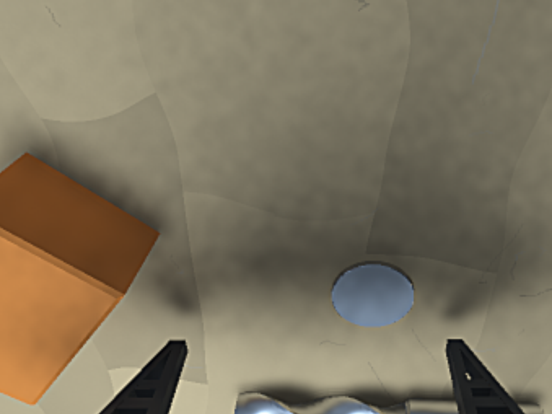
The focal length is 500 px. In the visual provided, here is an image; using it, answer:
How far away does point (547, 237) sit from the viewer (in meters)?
0.106

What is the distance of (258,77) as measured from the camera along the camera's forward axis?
0.319 feet

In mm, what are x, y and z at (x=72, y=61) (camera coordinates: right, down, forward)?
(-38, -27, 101)

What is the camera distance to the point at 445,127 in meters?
0.096

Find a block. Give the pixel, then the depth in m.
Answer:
(23, 281), 0.102 m

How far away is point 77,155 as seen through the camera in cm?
11.3

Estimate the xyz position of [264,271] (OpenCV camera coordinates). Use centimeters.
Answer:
(-0.2, 1.6, 12.3)

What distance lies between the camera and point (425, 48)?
0.089 metres

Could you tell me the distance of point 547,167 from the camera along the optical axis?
0.319ft

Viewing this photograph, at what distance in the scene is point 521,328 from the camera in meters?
0.122

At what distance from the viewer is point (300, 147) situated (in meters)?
0.104

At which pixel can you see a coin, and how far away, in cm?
(373,294), 12.0 cm
